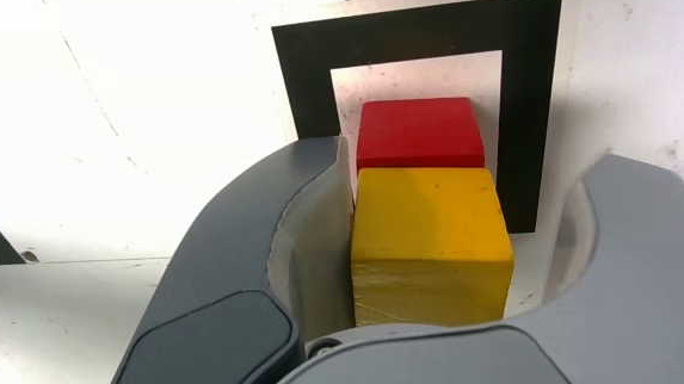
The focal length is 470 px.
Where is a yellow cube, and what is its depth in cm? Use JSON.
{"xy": [432, 255], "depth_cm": 11.7}
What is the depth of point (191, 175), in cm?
20.7
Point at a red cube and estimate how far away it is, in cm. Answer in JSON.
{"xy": [432, 132], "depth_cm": 15.6}
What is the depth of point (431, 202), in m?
0.133
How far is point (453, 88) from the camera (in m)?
0.172
